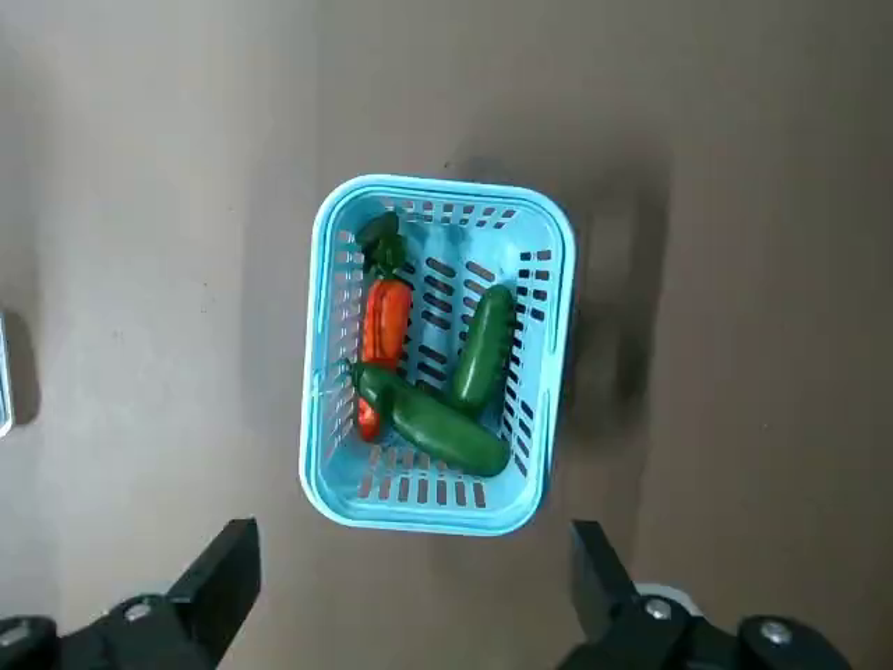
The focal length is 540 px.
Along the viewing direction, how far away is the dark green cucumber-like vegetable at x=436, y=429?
49.9 centimeters
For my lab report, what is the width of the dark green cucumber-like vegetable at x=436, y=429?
4.6 centimeters
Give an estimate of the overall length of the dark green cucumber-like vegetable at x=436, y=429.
16.5 centimeters
